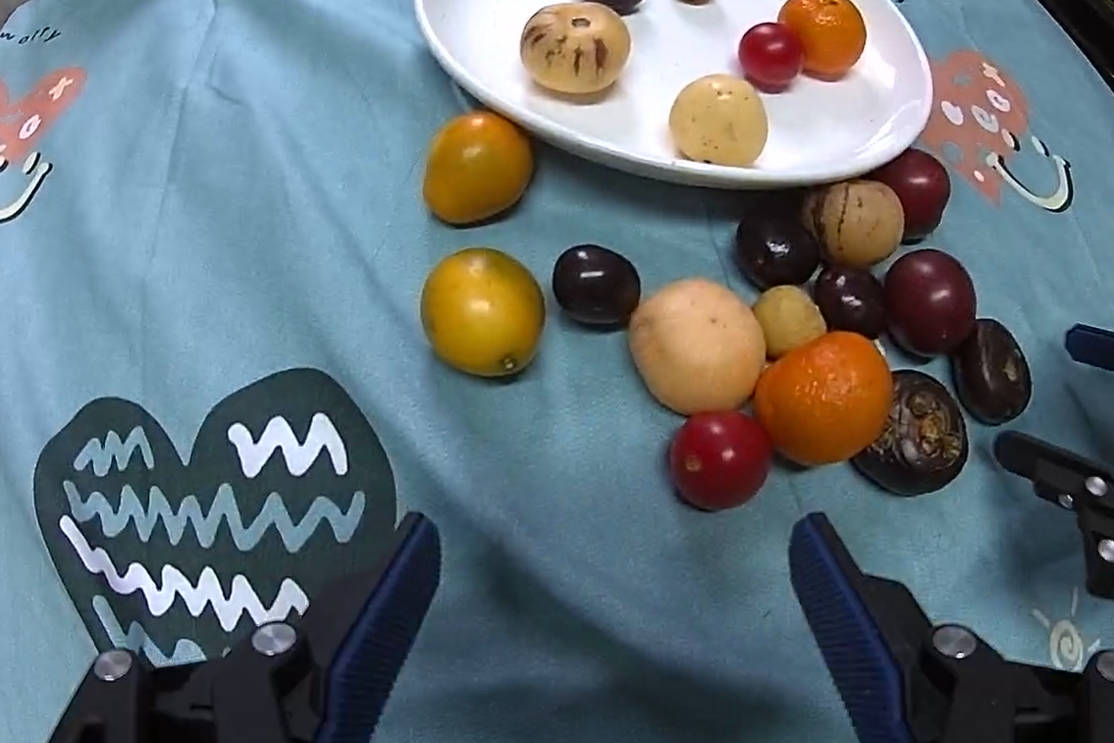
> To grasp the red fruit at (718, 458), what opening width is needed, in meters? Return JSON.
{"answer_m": 0.030}
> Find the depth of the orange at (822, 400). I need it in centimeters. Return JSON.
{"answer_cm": 16.8}
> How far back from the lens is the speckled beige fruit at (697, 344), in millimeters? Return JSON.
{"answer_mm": 181}
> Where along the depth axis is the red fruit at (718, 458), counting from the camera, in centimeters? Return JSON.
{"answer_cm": 17.0}
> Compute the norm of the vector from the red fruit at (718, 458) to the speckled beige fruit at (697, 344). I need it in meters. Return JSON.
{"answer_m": 0.035}
